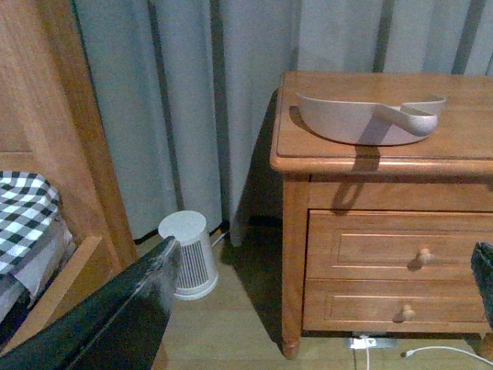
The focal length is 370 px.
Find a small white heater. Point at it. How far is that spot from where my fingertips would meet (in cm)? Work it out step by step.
Where the fingertips would meet: at (325, 252), depth ≈ 10.2 cm
Small white heater: at (184, 225), depth ≈ 81.9 cm
Forward = object depth - fingertip depth = 81.9 - 10.2 = 71.7 cm
Right of the fingertips ≈ -25.1 cm
Down from the fingertips ≈ 9.0 cm
Distance = sqrt(forward^2 + right^2 + down^2) = sqrt(71.7^2 + (-25.1)^2 + 9.0^2) = 76.5 cm
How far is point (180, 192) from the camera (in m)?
0.96
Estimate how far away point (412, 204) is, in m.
0.54
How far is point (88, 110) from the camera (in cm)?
41.8
